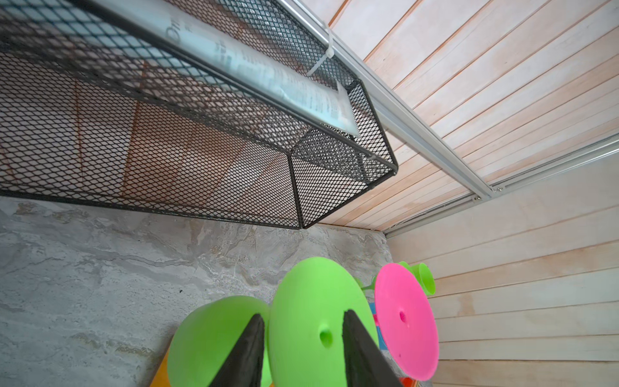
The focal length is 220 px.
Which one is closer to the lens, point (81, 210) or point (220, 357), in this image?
point (220, 357)
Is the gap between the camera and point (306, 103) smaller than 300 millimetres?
Yes
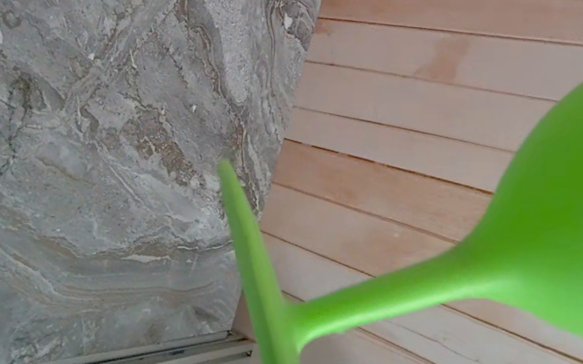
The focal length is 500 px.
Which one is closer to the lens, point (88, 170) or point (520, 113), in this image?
point (88, 170)
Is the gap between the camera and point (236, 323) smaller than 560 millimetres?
No
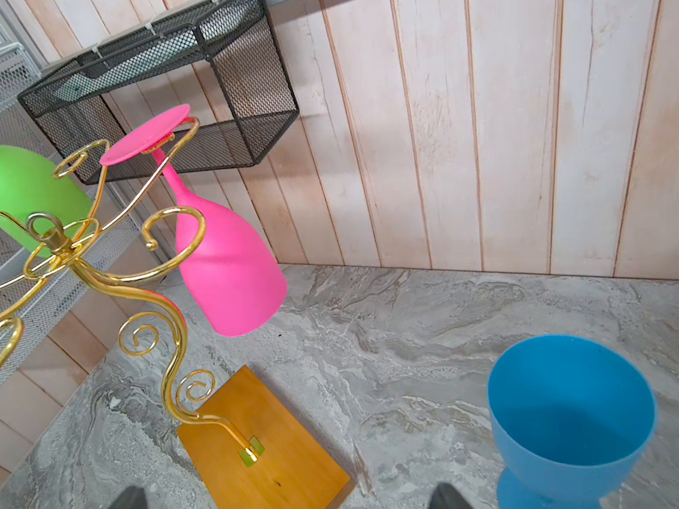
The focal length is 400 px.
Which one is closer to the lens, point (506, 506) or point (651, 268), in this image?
point (506, 506)
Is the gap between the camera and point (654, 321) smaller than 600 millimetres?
Yes
